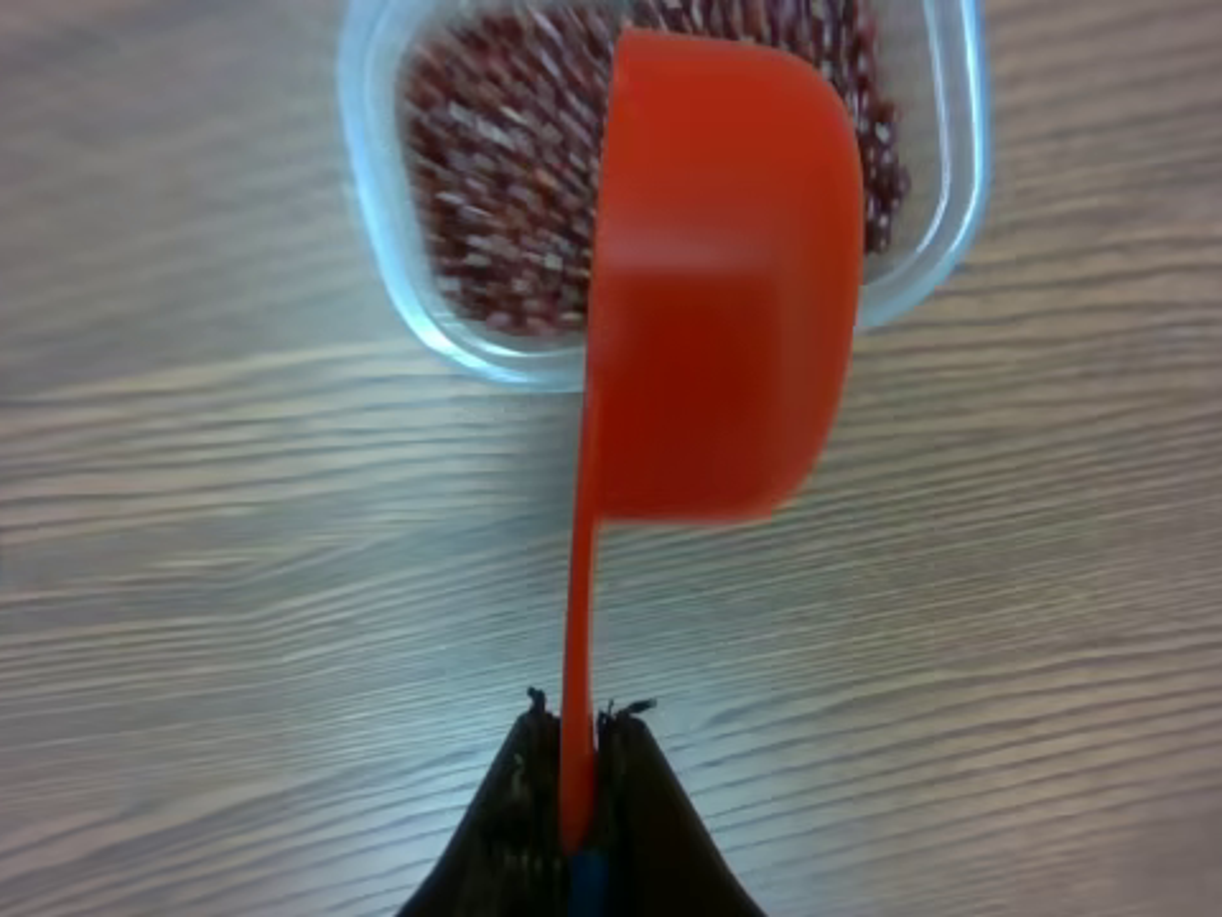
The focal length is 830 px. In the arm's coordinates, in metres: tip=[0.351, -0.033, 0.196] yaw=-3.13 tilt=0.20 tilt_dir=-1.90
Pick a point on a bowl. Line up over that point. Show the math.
Bowl: at (905, 276)
Spot straight below the gripper: (567, 413)
Offset right in the image: about 0.088 m
Offset up in the image: about 0.050 m
Image right, in the arm's axes = (cos(yaw), sin(yaw)) = (cos(-3.13), sin(-3.13)) = (-1.000, -0.012)
Image up, in the arm's axes = (-sin(yaw), cos(yaw)) = (0.012, -1.000)
Move = offset right * image right + offset up * image up = 0.088 * (-1.000, -0.012) + 0.050 * (0.012, -1.000) = (-0.087, -0.051) m
Target = tip + move = (0.351, -0.033) + (-0.087, -0.051) = (0.264, -0.084) m
Length of the move = sqrt((-0.087)^2 + (-0.051)^2) = 0.101 m
Lined up before moving (within 0.02 m)? 0.101 >= 0.02, so no
